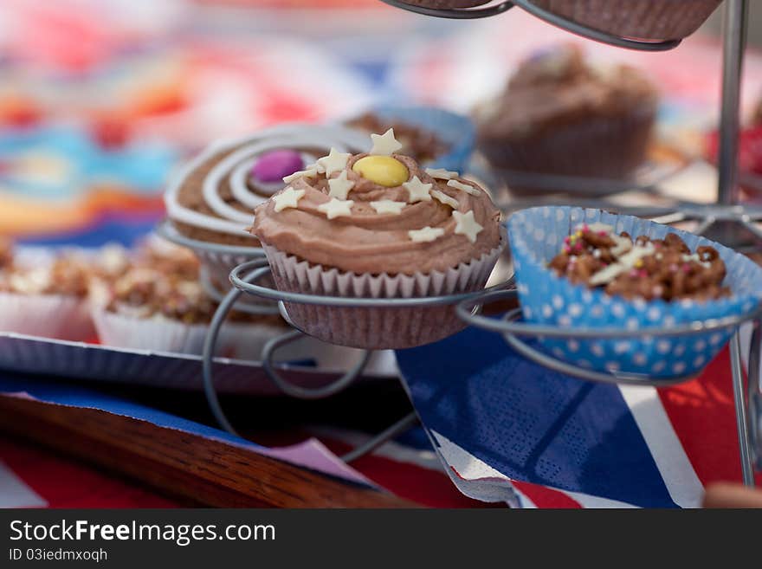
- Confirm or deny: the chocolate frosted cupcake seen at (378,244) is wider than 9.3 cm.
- No
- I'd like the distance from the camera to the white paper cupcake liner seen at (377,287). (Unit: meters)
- Somewhere near 0.374 m.
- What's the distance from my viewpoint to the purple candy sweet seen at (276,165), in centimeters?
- The camera is 46.2 cm from the purple candy sweet seen at (276,165).
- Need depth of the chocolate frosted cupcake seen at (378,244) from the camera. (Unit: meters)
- I'd say 0.371 m.
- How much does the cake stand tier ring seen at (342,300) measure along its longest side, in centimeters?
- Probably 7.2 cm.
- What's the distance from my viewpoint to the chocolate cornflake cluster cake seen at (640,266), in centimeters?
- 34.2 cm.
